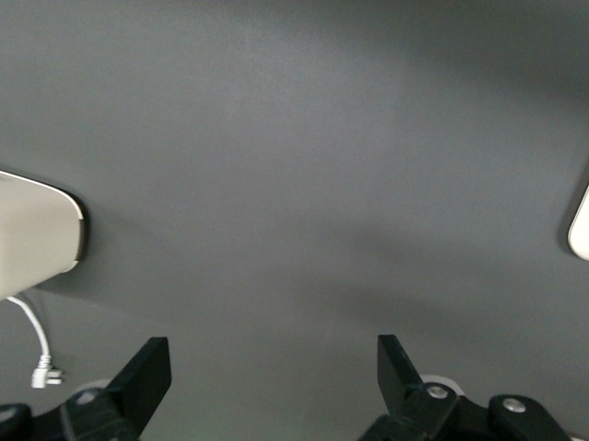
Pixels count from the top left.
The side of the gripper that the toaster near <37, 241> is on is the left.
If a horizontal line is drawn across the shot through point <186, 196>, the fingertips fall below it.
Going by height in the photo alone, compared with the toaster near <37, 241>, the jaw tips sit lower.
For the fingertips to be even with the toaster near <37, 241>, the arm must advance 29.3 cm.
